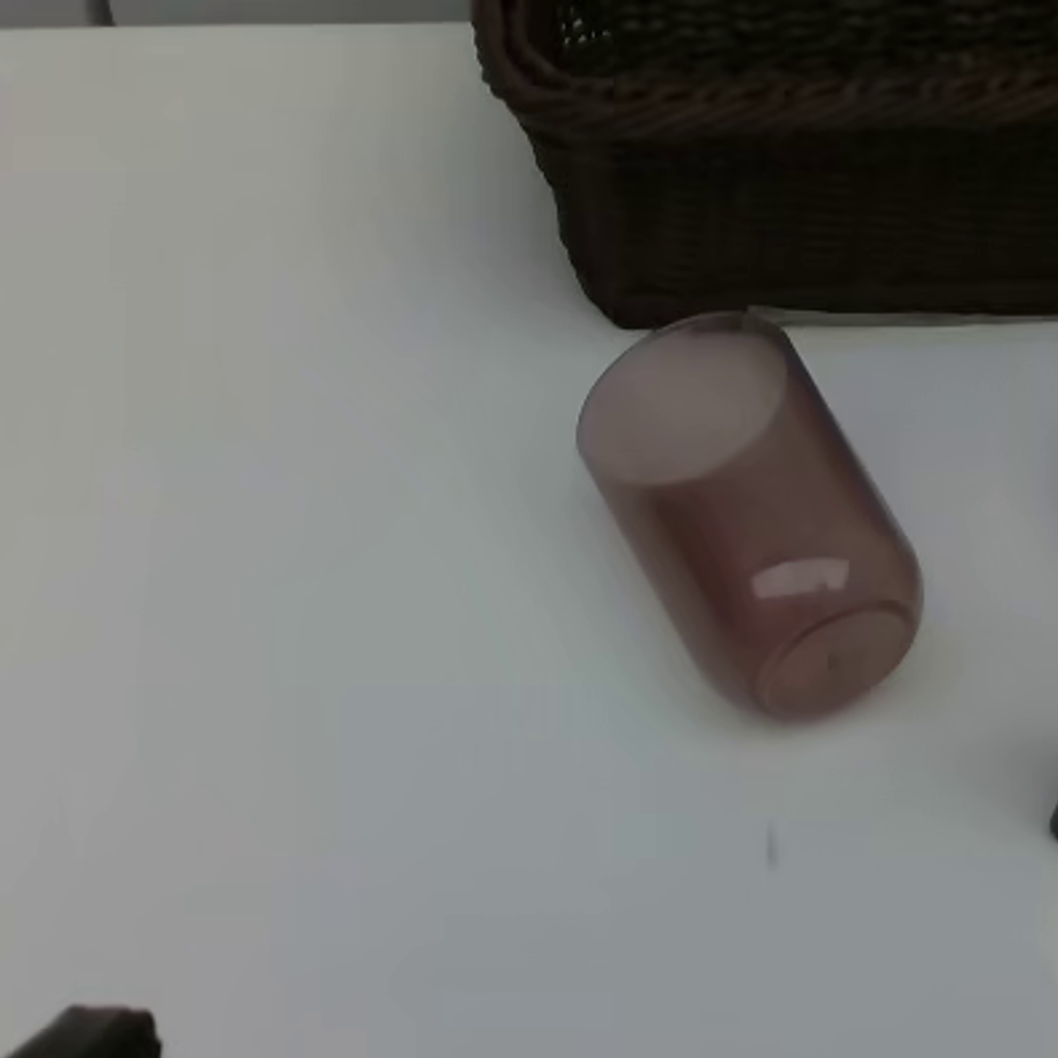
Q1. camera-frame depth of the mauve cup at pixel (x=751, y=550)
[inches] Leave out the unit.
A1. 16.0

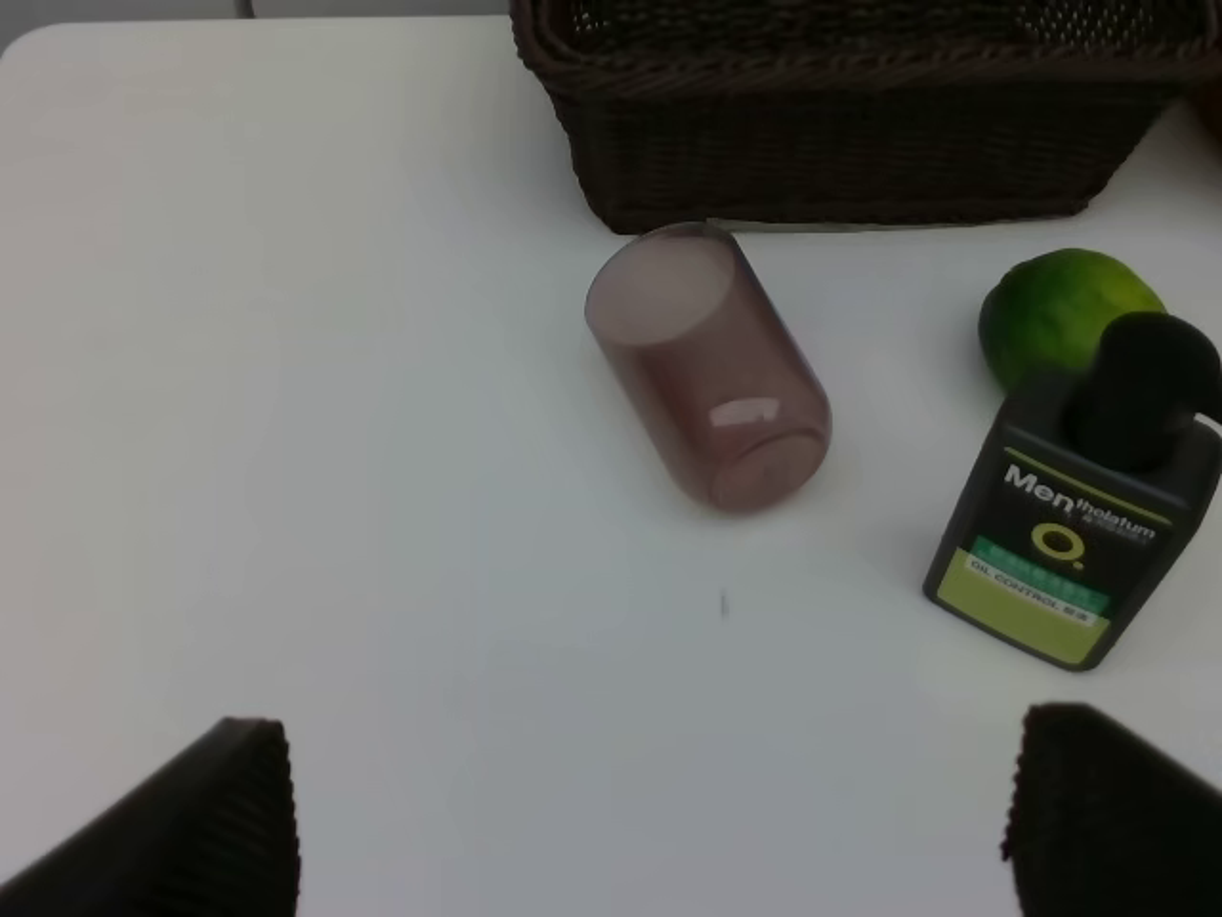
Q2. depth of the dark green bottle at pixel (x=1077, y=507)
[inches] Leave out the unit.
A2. 13.3

